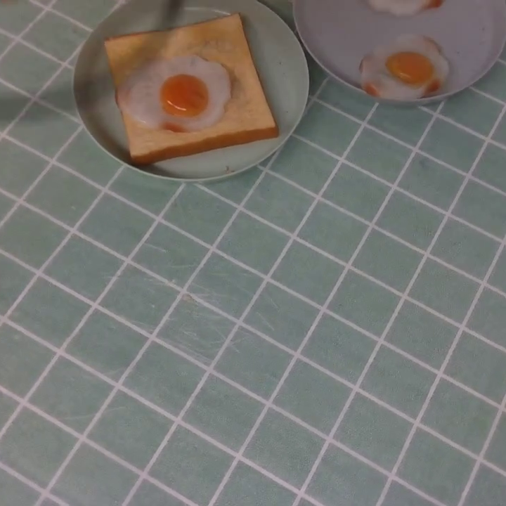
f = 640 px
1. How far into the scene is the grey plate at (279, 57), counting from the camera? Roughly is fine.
~547 millimeters
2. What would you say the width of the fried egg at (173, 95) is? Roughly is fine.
~90 millimeters
